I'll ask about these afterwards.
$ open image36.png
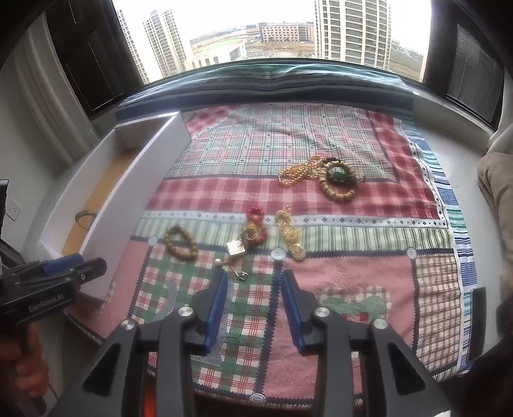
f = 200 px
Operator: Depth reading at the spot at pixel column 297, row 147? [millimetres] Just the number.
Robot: 434
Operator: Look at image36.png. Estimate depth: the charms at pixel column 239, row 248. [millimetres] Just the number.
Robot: 315
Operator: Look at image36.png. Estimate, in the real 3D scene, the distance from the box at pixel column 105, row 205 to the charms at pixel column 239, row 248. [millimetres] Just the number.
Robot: 266
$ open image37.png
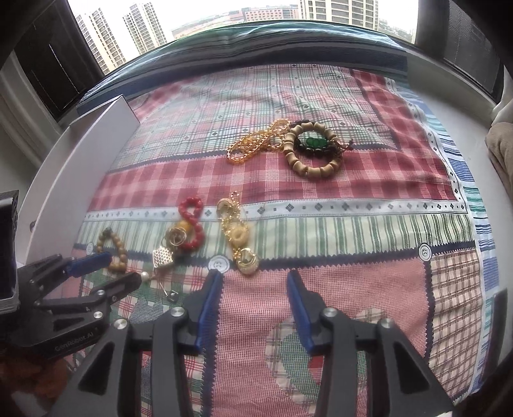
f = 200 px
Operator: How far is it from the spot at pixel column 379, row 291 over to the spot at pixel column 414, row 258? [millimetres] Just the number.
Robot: 65
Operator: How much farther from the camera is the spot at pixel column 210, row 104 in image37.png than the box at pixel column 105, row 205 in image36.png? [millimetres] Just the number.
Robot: 61
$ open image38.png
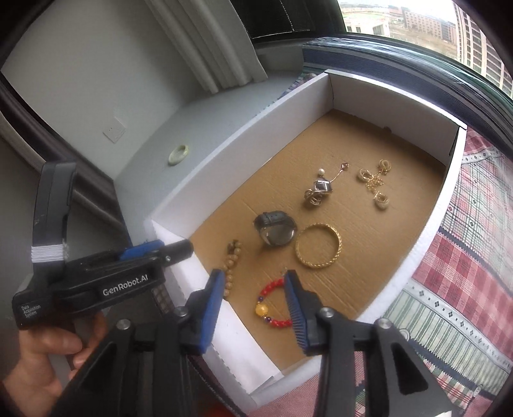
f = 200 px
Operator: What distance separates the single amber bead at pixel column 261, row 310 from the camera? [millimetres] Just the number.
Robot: 246
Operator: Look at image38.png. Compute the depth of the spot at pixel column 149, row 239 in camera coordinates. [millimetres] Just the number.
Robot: 271
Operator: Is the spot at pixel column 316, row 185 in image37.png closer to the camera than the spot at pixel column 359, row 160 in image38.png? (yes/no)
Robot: yes
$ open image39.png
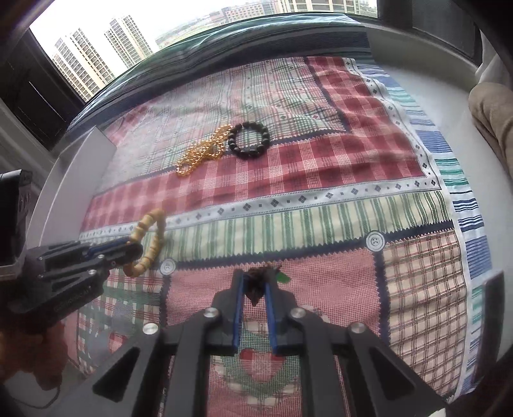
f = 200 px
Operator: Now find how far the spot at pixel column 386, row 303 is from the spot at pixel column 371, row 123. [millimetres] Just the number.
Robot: 256
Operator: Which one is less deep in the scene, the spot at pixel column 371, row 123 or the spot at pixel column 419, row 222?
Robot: spot at pixel column 419, row 222
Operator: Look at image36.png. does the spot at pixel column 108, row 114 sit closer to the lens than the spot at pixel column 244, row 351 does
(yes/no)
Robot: no
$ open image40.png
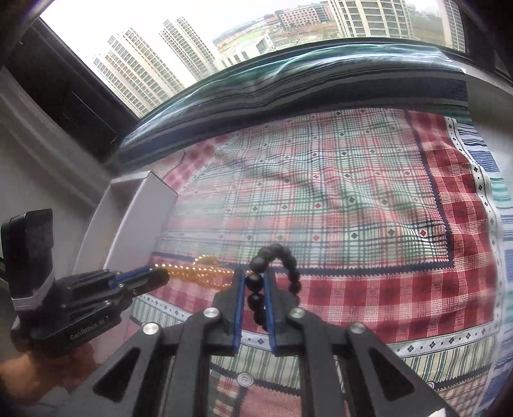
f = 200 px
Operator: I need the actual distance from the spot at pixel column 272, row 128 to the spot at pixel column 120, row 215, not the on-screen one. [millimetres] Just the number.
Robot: 573
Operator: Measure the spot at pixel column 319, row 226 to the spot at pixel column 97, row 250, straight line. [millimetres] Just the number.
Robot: 674
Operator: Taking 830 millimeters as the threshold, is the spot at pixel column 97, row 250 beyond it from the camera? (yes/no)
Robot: no
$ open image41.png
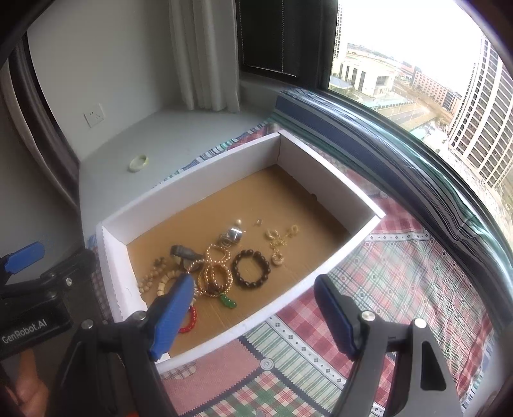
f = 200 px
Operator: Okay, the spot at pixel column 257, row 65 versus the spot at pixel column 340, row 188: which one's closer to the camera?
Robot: spot at pixel column 340, row 188
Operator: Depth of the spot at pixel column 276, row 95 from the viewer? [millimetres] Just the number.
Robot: 590
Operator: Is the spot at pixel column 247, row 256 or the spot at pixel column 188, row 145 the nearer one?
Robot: spot at pixel column 247, row 256
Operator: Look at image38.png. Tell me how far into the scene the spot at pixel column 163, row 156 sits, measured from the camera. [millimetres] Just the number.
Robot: 596
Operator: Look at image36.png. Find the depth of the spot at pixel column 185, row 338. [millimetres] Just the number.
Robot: 69
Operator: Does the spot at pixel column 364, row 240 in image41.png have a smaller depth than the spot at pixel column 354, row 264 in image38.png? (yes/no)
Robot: no
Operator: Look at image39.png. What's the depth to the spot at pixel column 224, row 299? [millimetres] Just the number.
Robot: 88
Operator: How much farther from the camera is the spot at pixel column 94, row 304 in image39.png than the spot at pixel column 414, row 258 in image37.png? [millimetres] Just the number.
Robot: 69
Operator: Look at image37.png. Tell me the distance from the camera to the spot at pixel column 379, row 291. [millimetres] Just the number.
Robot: 165
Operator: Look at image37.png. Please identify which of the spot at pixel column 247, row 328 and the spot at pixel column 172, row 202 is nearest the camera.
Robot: spot at pixel column 247, row 328
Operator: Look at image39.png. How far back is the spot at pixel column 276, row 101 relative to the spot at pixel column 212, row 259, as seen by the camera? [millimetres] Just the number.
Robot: 90
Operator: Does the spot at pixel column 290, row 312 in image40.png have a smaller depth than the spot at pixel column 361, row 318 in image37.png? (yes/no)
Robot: yes
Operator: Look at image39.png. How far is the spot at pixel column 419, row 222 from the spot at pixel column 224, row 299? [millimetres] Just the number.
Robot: 229
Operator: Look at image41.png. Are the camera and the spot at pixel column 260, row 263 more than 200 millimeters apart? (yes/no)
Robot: yes
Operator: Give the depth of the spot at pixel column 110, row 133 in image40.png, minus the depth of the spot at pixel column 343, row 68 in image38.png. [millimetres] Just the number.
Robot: 373
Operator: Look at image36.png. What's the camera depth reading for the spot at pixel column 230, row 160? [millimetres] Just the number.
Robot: 437
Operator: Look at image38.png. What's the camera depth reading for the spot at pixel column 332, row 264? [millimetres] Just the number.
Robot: 248
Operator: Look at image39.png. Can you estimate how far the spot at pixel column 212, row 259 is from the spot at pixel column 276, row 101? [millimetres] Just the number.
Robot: 289
